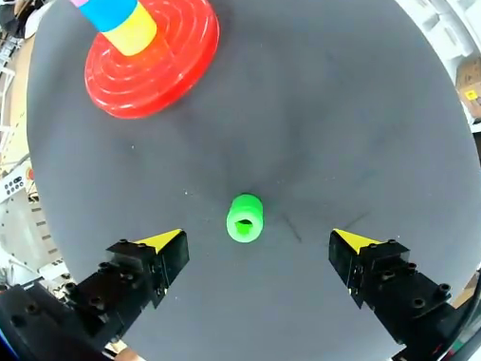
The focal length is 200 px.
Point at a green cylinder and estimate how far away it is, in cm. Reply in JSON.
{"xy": [245, 216], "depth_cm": 12.7}
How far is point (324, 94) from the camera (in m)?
0.19
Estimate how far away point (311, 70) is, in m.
0.19
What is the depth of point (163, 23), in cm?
15.4
